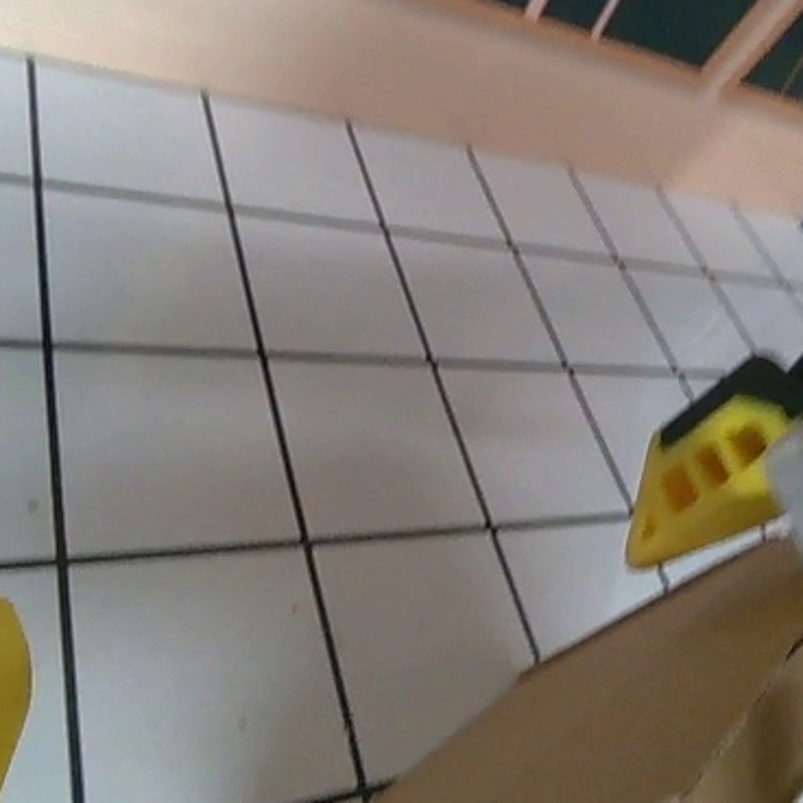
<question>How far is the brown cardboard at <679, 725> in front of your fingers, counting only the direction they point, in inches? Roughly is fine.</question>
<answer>The brown cardboard at <679, 725> is 2 inches ahead.</answer>
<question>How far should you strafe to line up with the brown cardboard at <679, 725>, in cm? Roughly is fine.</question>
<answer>Maybe 5 centimeters right.</answer>
